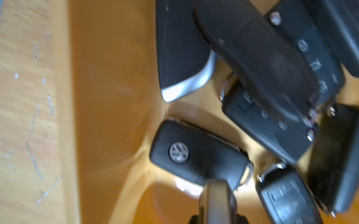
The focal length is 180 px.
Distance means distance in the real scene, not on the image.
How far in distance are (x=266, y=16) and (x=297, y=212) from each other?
4.88 inches

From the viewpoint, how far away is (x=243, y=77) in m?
0.090

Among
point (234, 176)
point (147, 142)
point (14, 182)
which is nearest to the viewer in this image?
point (234, 176)

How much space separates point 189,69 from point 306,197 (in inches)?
4.50

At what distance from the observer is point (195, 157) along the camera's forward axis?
11.2cm

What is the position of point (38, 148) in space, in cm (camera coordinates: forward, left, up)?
(15.2, 9.8, -2.5)

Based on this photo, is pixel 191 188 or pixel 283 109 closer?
pixel 283 109

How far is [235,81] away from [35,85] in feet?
0.438

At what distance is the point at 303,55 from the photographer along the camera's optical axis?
3.84 inches

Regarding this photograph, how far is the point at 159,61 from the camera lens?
107 mm

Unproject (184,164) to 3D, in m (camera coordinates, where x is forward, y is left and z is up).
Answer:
(0.113, -0.004, -0.030)

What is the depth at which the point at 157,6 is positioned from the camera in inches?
4.08

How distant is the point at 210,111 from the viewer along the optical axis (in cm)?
12.5

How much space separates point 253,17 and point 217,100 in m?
0.052

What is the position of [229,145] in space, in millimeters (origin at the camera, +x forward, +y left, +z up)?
(112, -33, -21)

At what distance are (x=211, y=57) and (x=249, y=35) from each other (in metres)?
0.024

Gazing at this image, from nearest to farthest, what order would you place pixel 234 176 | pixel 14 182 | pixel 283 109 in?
pixel 283 109
pixel 234 176
pixel 14 182

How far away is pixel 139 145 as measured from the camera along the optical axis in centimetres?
12.1

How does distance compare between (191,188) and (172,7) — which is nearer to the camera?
(172,7)

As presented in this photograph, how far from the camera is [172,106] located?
12.8cm

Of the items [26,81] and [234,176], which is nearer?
[234,176]

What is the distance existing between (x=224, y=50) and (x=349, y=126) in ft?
0.288

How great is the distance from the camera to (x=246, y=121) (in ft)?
0.358
